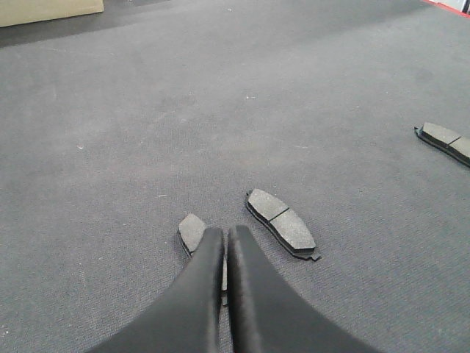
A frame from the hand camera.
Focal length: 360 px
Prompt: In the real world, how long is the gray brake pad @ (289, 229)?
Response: Roughly 0.110 metres

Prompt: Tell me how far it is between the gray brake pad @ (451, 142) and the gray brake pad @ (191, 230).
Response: Roughly 0.376 metres

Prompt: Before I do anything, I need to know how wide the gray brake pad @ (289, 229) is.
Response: Roughly 0.036 metres

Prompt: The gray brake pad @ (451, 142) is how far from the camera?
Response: Roughly 0.503 metres

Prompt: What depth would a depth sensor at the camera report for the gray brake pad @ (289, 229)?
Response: Roughly 0.403 metres

